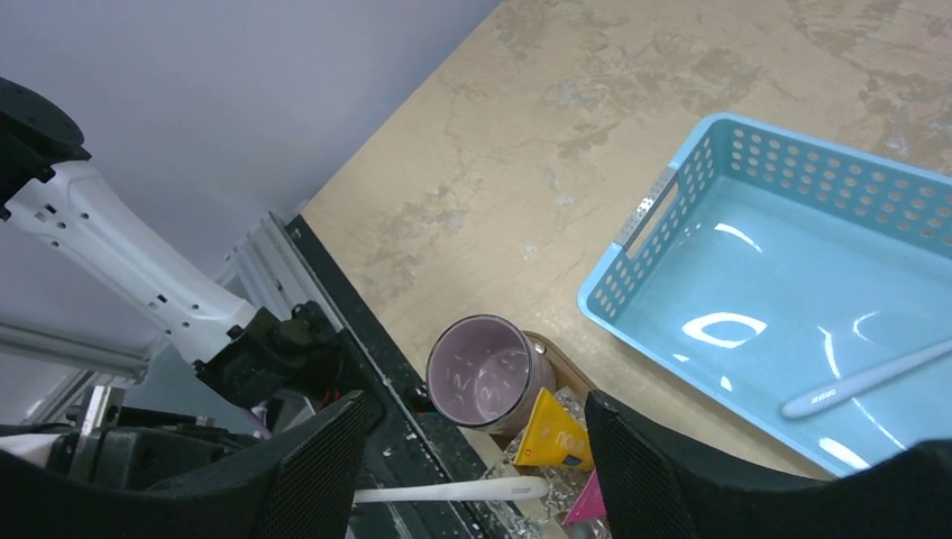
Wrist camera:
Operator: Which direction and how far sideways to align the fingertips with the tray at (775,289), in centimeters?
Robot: Around 25.5 cm right.
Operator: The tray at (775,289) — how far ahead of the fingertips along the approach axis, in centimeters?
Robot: 21.3 cm forward.
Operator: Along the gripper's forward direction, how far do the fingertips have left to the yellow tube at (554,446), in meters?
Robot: 0.068 m or so.
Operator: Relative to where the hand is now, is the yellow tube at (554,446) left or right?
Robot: The answer is right.
